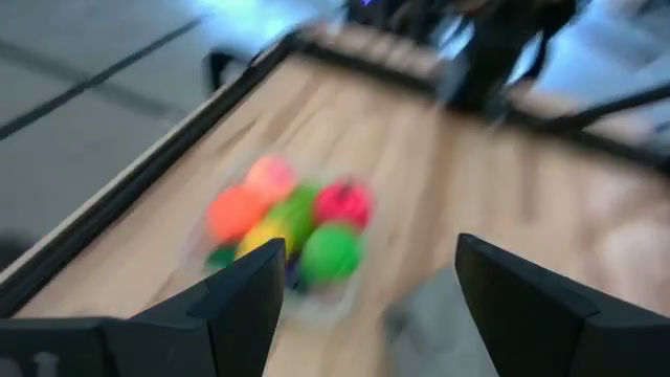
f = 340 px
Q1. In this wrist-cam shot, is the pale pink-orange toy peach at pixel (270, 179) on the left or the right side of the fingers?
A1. Left.

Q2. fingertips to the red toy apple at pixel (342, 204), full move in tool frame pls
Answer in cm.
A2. 0.7 centimetres left, 6.6 centimetres down, 20.2 centimetres forward.

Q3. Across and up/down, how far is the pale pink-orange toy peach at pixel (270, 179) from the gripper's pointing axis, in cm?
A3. 8.2 centimetres left, 5.4 centimetres down.

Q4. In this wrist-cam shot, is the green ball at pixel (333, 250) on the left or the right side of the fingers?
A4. Left.

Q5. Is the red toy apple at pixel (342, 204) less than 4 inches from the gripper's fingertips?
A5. No.

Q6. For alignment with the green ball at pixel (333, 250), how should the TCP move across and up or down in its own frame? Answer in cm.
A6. 1.5 centimetres left, 8.8 centimetres down.

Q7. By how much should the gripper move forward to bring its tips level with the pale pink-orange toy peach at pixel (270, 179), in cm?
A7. 24.1 centimetres.

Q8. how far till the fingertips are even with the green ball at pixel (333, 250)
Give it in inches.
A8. 6.1 inches.

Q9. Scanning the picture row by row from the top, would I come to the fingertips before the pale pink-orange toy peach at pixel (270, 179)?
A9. No.

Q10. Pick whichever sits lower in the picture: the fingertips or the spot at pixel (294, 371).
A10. The spot at pixel (294, 371).

